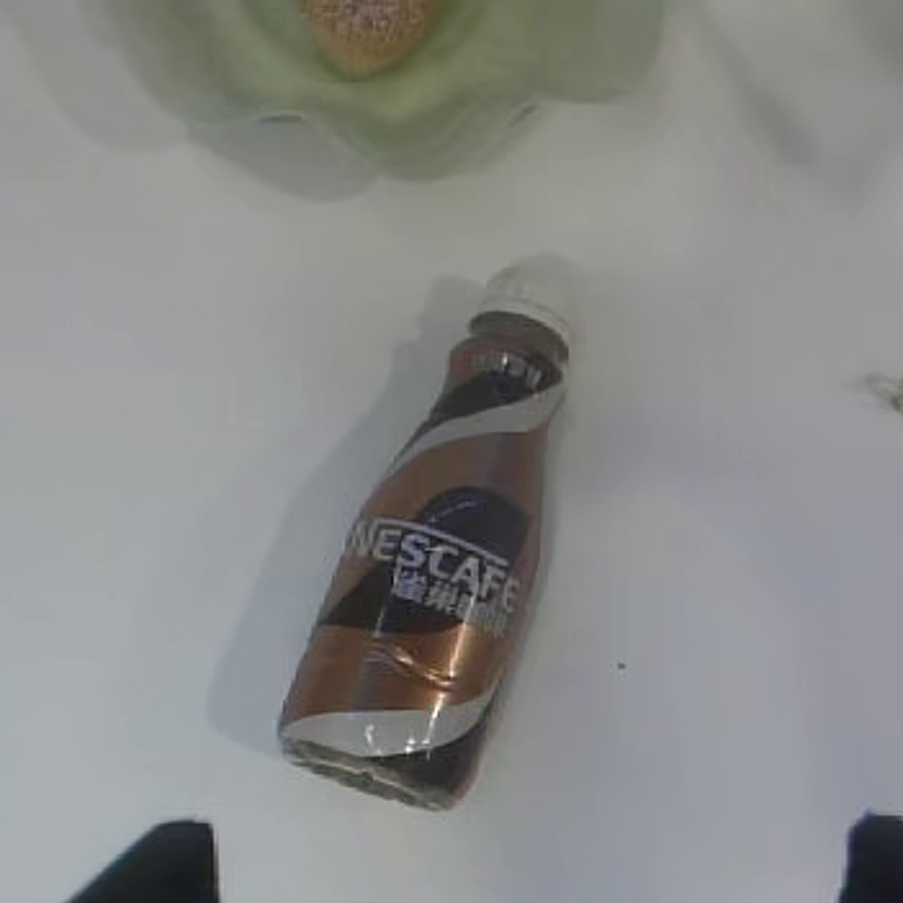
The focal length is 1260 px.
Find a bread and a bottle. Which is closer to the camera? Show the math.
Bread: pixel (361, 39), depth ≈ 40.7 cm
Bottle: pixel (418, 636), depth ≈ 34.4 cm
Comparison: 34.4 < 40.7
Closer: bottle
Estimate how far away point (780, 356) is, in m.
0.442
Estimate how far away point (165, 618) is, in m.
0.395
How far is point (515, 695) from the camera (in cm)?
40.6
